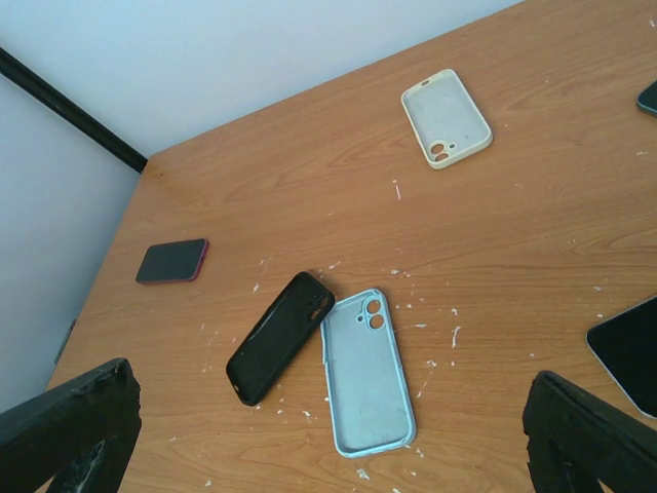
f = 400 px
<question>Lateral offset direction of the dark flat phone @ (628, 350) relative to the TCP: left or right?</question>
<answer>Right.</answer>
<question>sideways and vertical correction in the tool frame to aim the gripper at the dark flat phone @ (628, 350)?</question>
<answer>213 mm right; 127 mm down.</answer>
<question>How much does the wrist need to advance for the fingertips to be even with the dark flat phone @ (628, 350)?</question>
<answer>About 151 mm.</answer>
